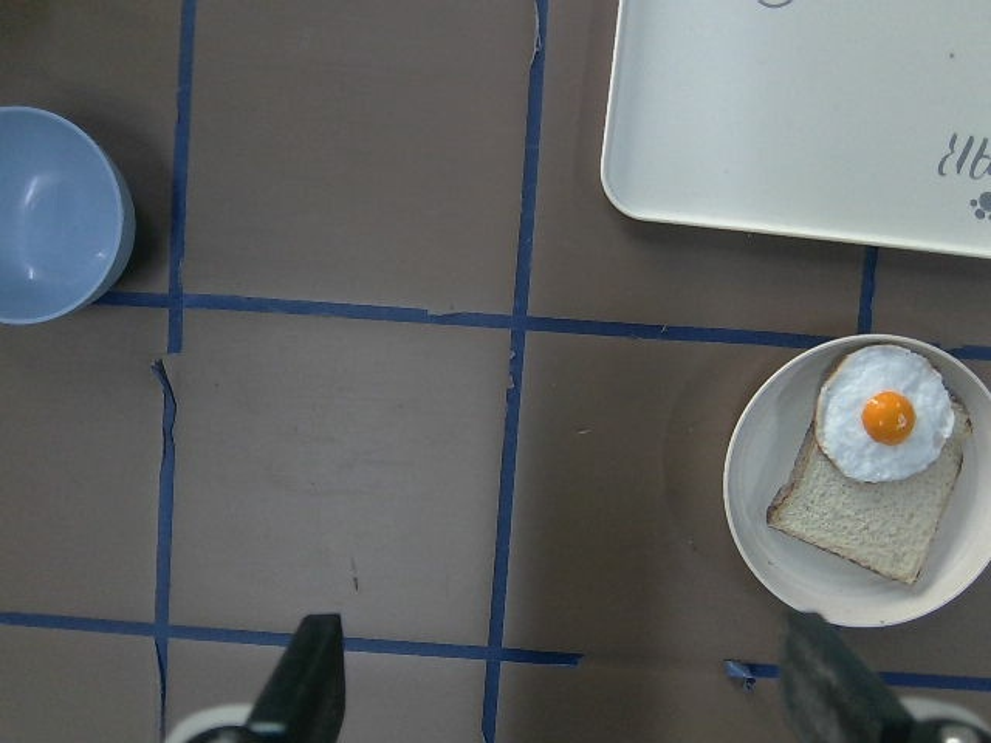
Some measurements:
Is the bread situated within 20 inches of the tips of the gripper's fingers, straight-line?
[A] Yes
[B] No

[A] Yes

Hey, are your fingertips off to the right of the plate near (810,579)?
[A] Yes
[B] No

[B] No

